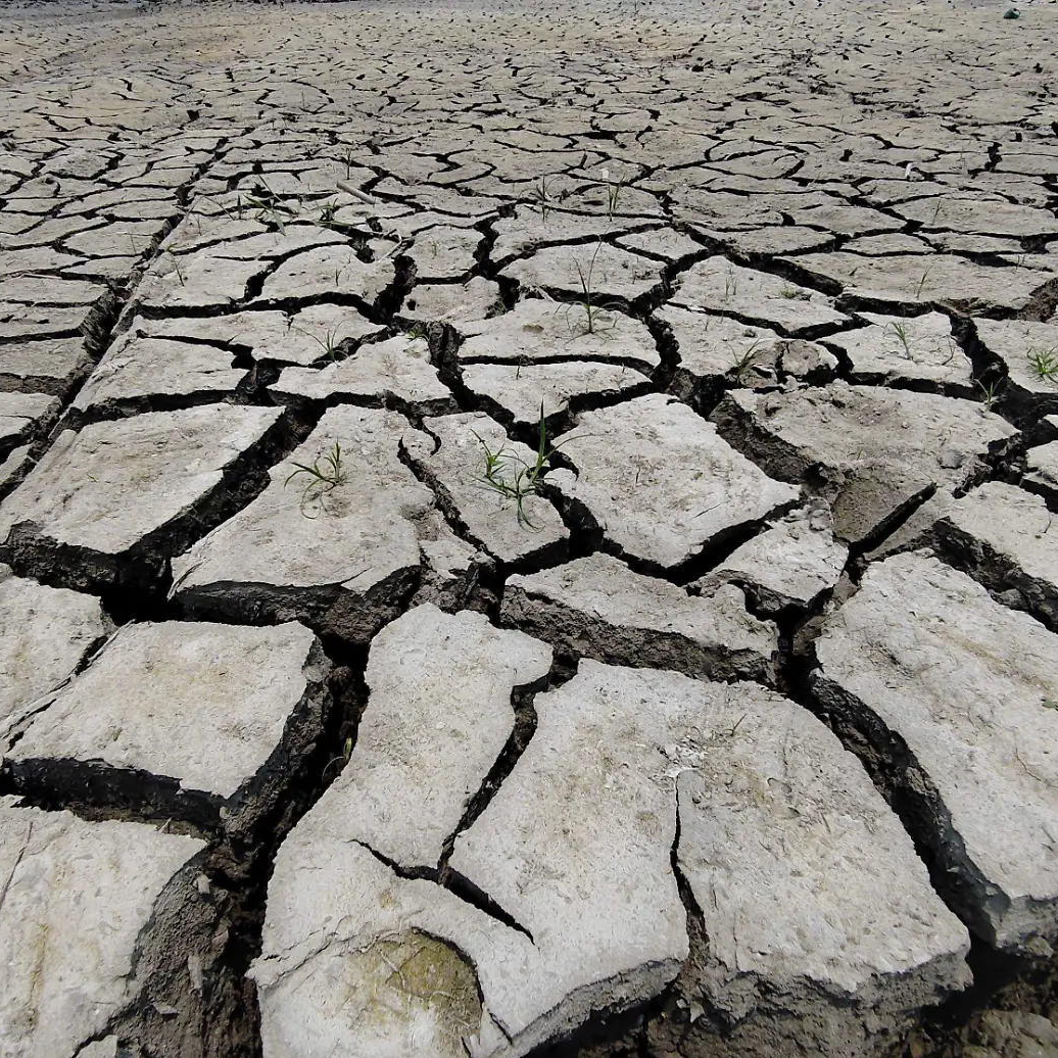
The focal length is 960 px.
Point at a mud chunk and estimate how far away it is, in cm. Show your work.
Location: (731, 864)
Edge pixels: (494, 802), (964, 969)
Size in the image = √((964 - 494)² + (969 - 802)²) = 499 px
Actual size ≈ 27.6 cm
Depth = focal length · actual size / size in the image = 960 · 27.6 / 499 = 53.1 cm
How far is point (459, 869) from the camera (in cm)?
53.3
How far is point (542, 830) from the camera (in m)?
0.551
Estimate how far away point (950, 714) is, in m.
0.604
